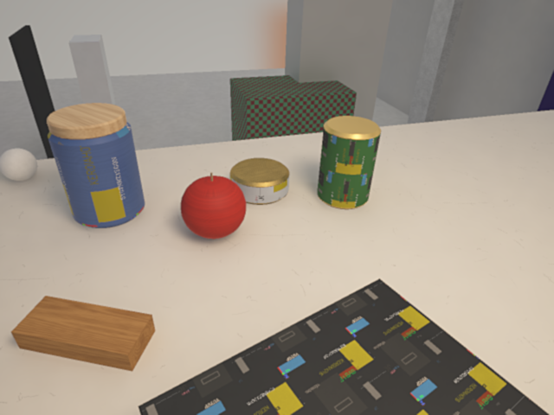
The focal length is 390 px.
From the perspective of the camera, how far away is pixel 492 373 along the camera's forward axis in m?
0.26

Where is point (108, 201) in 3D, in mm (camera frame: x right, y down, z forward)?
(-199, -7, 457)

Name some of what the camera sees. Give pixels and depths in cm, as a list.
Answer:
- can (347, 161): 48.9 cm
- jar (97, 163): 42.9 cm
- block (86, 332): 32.3 cm
- ball (18, 164): 54.5 cm

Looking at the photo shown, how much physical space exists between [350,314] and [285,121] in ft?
6.51

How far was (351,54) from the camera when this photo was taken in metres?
2.37

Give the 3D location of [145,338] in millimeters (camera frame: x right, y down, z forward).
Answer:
(-114, 114, 335)

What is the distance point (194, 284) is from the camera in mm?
403

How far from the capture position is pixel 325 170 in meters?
0.52

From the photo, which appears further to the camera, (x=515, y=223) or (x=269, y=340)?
(x=515, y=223)

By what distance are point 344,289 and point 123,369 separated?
22.0cm

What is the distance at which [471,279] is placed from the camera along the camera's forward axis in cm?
42.2

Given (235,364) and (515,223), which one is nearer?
(235,364)

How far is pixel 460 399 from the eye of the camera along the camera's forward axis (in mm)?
243

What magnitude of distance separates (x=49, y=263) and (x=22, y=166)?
0.674 feet

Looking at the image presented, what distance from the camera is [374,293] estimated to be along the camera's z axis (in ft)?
1.04

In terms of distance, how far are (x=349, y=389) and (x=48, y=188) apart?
0.51 m

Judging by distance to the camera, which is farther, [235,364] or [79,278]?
[79,278]

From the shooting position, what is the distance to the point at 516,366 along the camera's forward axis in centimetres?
33.3
